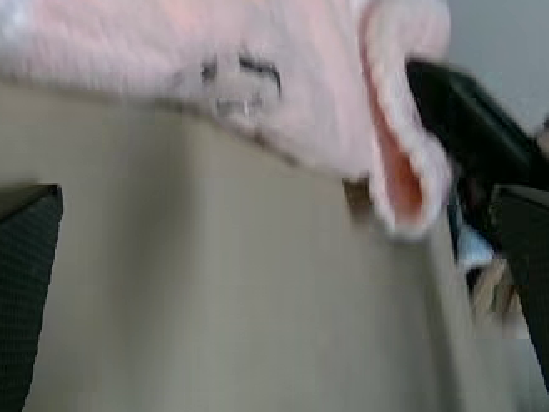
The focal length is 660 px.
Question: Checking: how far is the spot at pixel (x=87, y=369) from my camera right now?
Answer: 10.8 cm

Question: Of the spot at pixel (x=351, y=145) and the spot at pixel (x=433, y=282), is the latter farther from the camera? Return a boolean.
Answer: true

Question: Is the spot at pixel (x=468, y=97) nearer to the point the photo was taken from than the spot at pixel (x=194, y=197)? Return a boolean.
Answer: false

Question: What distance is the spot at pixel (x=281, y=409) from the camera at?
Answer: 17.6 cm

